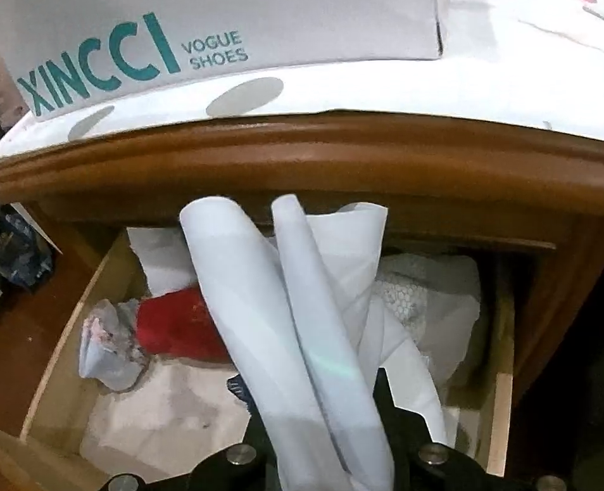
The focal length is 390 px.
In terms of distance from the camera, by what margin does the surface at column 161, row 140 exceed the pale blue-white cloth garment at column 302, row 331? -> ~2.6 inches
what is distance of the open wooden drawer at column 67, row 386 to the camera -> ~12.0 inches
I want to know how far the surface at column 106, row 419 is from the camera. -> ~12.7 inches
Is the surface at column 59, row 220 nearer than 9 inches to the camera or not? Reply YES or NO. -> NO
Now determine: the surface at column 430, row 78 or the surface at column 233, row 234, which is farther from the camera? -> the surface at column 430, row 78
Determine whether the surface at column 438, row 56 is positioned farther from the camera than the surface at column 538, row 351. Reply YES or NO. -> NO
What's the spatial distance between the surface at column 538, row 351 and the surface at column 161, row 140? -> ~10.6 inches
